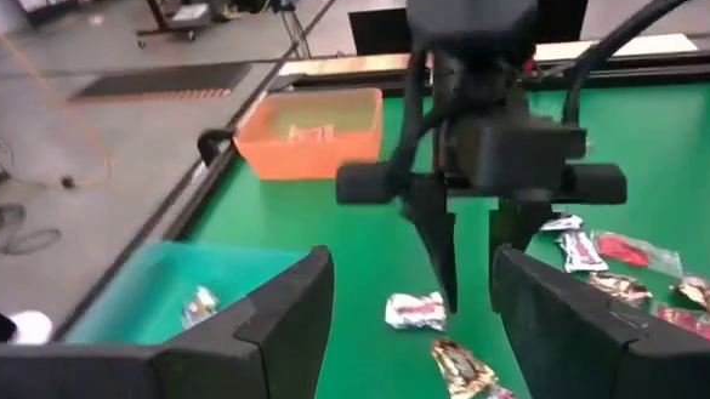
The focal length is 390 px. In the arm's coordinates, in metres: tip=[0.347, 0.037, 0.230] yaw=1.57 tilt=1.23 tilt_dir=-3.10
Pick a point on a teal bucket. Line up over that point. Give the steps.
Teal bucket: pixel (135, 313)
Where the gripper would land: below the image
Offset right in the image ≈ -0.273 m
Offset up in the image ≈ 0.141 m
Image right, in the arm's axes = (cos(yaw), sin(yaw)) = (cos(1.57), sin(1.57)) = (0.001, 1.000)
Image up, in the arm's axes = (-sin(yaw), cos(yaw)) = (-1.000, 0.001)
Move = offset right × image right + offset up × image up = -0.273 × (0.001, 1.000) + 0.141 × (-1.000, 0.001) = (-0.141, -0.273) m
New position = tip + move = (0.347, 0.037) + (-0.141, -0.273) = (0.206, -0.236) m
Length of the move = √((-0.141)² + (-0.273)²) = 0.307 m
Lined up before moving (within 0.02 m)? 0.307 ≥ 0.02, so no
